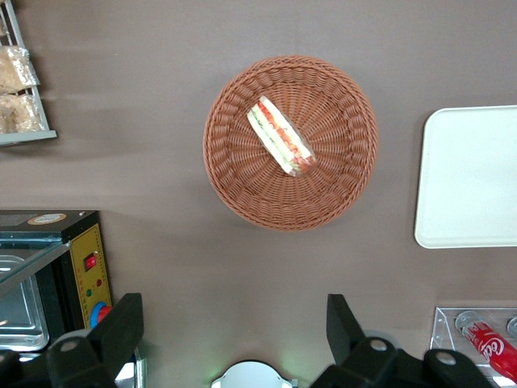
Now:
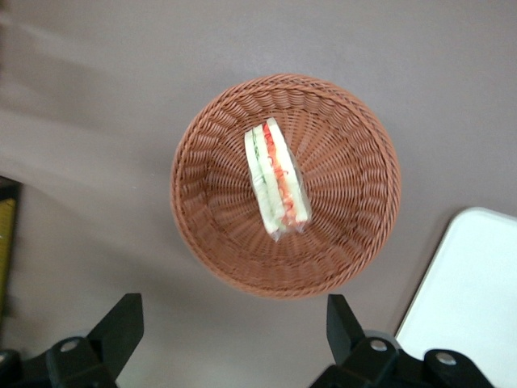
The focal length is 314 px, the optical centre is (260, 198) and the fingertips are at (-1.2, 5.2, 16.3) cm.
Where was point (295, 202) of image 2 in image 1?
[298, 146]
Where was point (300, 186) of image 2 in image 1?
[298, 135]
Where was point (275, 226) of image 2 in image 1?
[290, 167]
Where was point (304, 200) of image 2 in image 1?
[305, 144]
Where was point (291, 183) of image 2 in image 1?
[291, 135]
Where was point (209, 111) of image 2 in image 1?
[217, 107]
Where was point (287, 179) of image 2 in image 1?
[287, 133]
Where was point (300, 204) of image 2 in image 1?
[303, 146]
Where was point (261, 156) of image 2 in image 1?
[264, 125]
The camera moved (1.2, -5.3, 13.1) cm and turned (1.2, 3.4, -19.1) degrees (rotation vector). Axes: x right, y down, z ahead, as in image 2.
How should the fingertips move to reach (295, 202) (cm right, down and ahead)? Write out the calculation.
In image 1: (298, 146)
Lens distortion: small
Without the rotation = (298, 146) rotated by (-1.2, -3.4, 19.1) degrees = (293, 165)
Parallax in y = 165 - 202 = -37 px
Pixels from centre = 165 - 198 = -33 px
Depth = (focal length * move down - pixels from centre * move ahead) / parallax = (314 * (-5.3) - (-33) * 13.1) / (-37) = (-1664.2 - (-432.3)) / (-37) = -1231.9 / (-37) = 33.3 cm
Right of the camera = (x - centre x) * depth / focal length = (295 - 260) * 33.3 / 314 = 3.7 cm
Down from the camera = (y - centre y) * depth / focal length = (202 - 198) * 33.3 / 314 = 0.4 cm
Offset = (right, down, depth) - fingertips = (3.7, 0.4, 33.3) - (-1.2, 5.2, 16.3) = (4.9, -4.8, 17.0) cm
Between the fingers? no
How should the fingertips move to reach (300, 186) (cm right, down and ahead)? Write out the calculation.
In image 1: (298, 135)
Lens distortion: small
Without the rotation = (298, 135) rotated by (-1.2, -3.4, 19.1) degrees = (297, 155)
Parallax in y = 155 - 186 = -31 px
Pixels from centre = 155 - 198 = -43 px
Depth = (focal length * move down - pixels from centre * move ahead) / parallax = (314 * (-5.3) - (-43) * 13.1) / (-31) = (-1664.2 - (-563.3)) / (-31) = -1100.9 / (-31) = 35.5 cm
Right of the camera = (x - centre x) * depth / focal length = (300 - 260) * 35.5 / 314 = 4.5 cm
Down from the camera = (y - centre y) * depth / focal length = (186 - 198) * 35.5 / 314 = -1.4 cm
Offset = (right, down, depth) - fingertips = (4.5, -1.4, 35.5) - (-1.2, 5.2, 16.3) = (5.7, -6.6, 19.2) cm
Between the fingers? no
